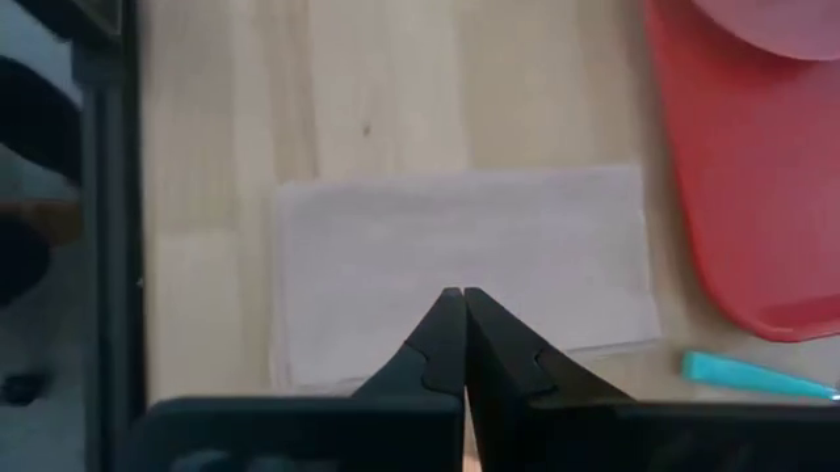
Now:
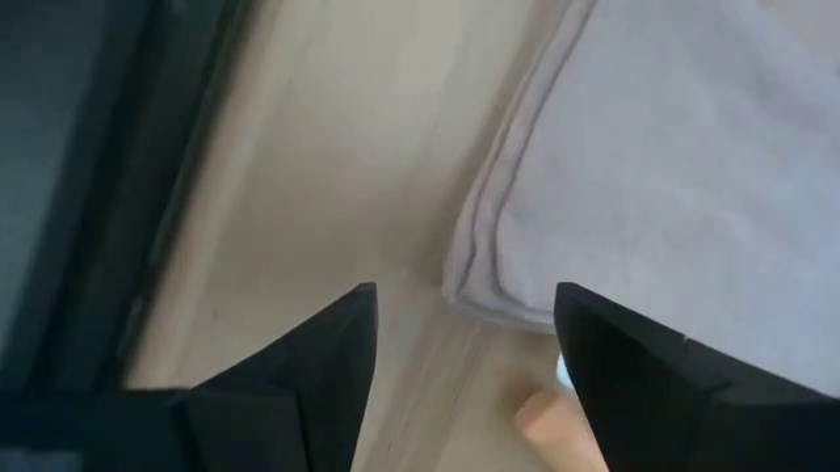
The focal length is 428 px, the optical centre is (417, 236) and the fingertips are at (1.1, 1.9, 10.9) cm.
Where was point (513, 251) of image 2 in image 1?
[298, 362]
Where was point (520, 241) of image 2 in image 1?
[302, 353]
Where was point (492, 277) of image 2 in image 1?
[289, 380]
